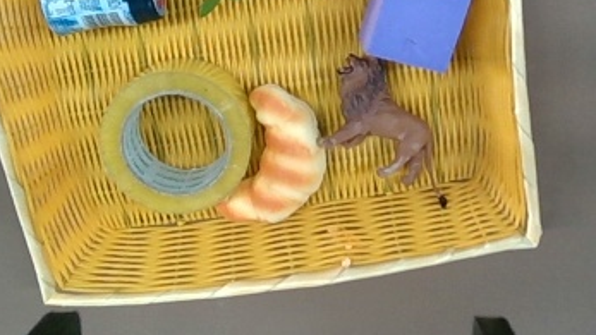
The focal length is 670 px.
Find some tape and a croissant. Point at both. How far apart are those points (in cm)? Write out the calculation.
Tape: at (169, 189), depth ≈ 50.6 cm
Croissant: at (294, 160), depth ≈ 50.8 cm
Gap across the image ≈ 9.8 cm
Depth gap = 50.8 − 50.6 = 0.2 cm
Straight-line distance = √(gap across the image² + depth gap²) = √(9.8² + 0.2²) = 9.8 cm
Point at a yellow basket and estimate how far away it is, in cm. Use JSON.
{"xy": [103, 249], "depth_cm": 55.3}
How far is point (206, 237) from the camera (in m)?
0.552
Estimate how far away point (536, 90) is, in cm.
53.2
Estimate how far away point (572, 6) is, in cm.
51.5
